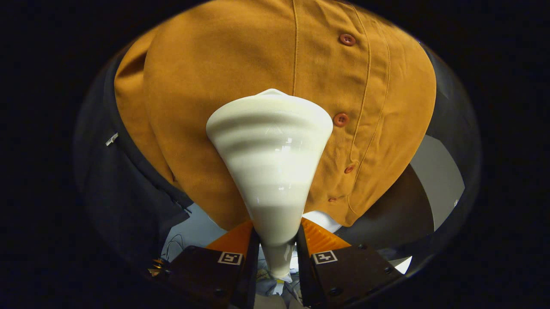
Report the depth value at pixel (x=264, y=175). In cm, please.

The camera is 9.7cm from pixel (x=264, y=175).

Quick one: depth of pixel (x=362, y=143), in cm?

13.7cm or so.

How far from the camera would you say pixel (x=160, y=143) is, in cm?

Around 10.2cm.

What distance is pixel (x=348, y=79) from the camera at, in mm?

I'd say 91mm.

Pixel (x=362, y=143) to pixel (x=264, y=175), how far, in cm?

Around 11.7cm, point to point.

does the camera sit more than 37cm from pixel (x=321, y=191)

No.

